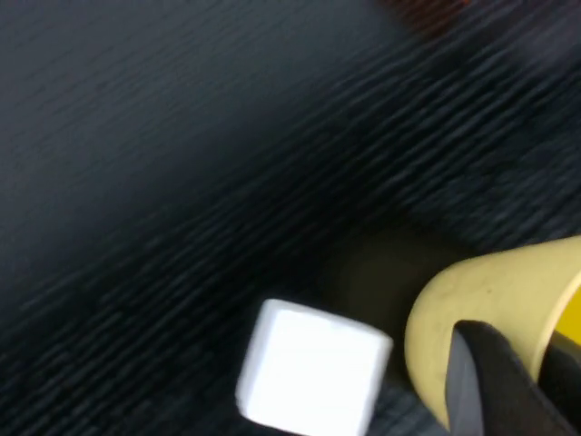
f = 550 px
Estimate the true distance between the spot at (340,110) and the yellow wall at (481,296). Looks like 0.090 m.
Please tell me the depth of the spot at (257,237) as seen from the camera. Roughly 0.193 m from the viewpoint.
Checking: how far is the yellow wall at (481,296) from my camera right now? That's 0.142 m.
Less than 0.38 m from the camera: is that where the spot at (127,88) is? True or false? true
